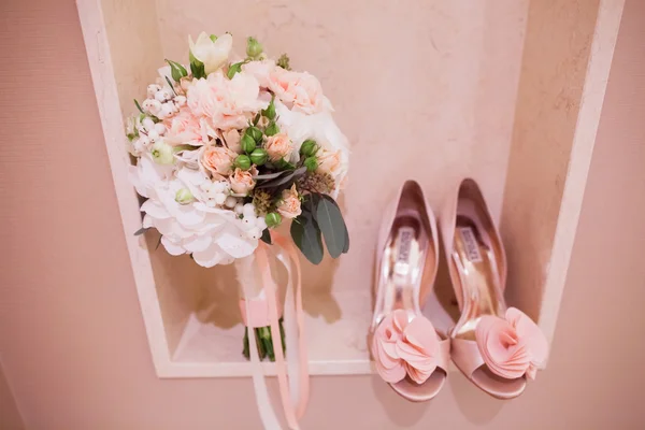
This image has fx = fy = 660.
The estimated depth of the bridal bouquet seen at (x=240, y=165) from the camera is 581 mm.
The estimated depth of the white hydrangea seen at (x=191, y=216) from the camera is 596 mm.
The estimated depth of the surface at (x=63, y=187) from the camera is 674 mm.
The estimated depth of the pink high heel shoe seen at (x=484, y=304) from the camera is 789 mm.
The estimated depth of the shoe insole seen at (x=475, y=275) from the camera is 811 mm.
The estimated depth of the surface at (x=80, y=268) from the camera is 713 mm.
